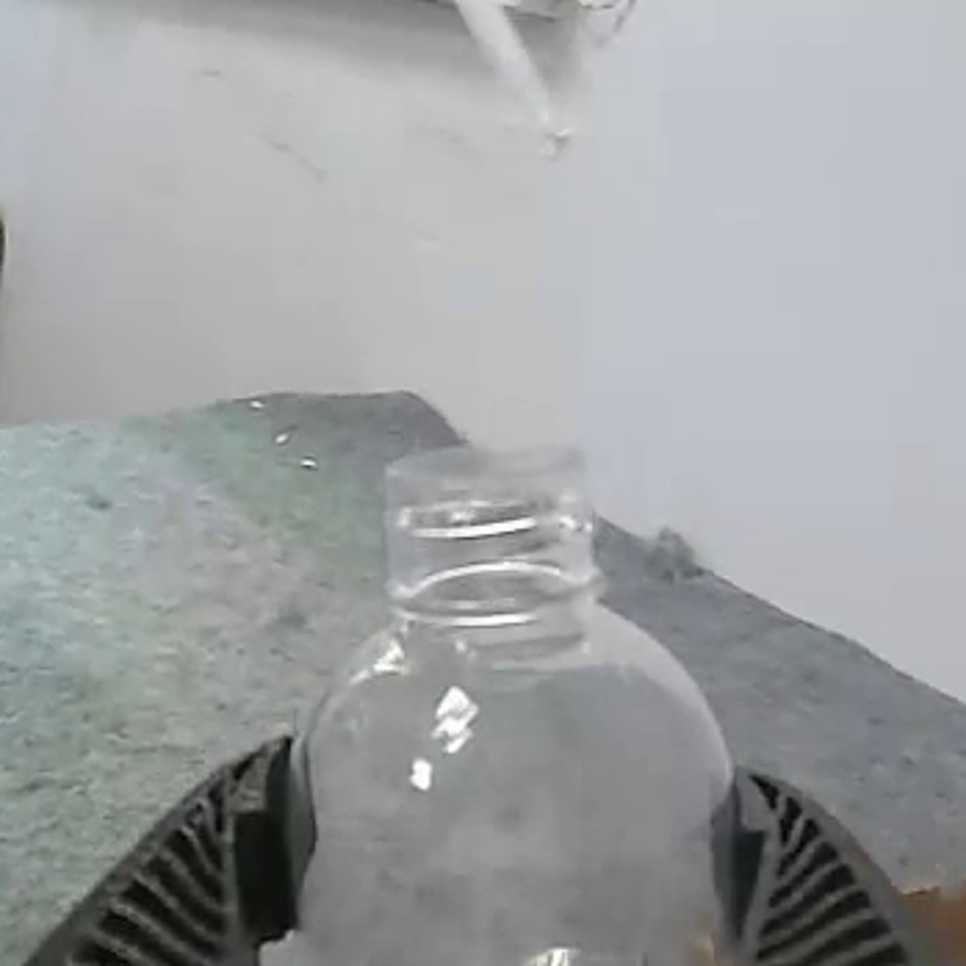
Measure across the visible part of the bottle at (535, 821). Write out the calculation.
True span ≈ 4.0 cm
Edge pixels: (315, 825), (730, 819)
Apparent span = √((730 - 315)² + (825 - 819)²) = 415 px
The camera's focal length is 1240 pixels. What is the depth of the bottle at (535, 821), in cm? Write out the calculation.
Depth = focal length × true span / apparent span = 1240 × 4.0 / 415 = 12.0 cm
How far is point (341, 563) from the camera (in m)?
0.621
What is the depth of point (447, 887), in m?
0.115
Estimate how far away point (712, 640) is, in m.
0.612
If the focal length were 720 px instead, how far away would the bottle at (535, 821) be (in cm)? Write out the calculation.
Depth = focal length × true span / apparent span = 720 × 4.0 / 415 = 6.9 cm
